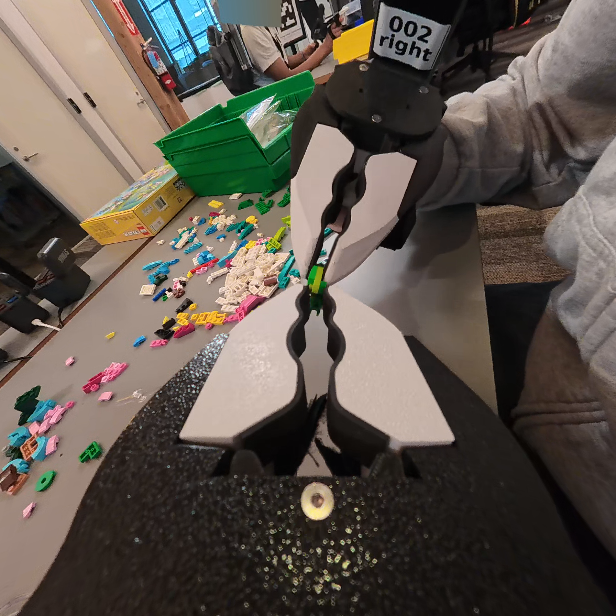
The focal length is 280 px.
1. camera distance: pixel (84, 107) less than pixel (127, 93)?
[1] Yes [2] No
1
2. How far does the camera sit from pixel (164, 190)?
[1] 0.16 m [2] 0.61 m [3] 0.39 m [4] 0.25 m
2
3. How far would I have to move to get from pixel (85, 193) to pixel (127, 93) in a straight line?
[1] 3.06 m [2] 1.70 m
2
